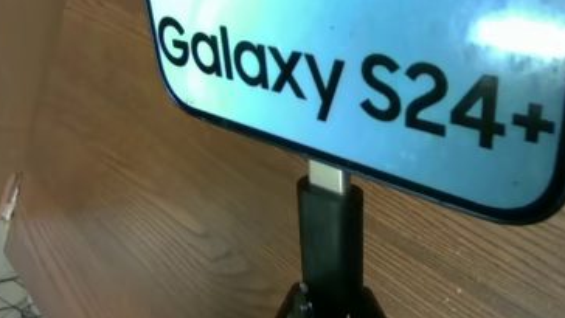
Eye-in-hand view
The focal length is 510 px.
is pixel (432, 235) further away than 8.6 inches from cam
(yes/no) Yes
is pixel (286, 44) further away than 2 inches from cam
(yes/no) Yes
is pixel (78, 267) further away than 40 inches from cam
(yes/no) No
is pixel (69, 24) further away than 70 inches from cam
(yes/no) No
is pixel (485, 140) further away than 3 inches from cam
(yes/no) No
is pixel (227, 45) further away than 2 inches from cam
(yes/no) Yes
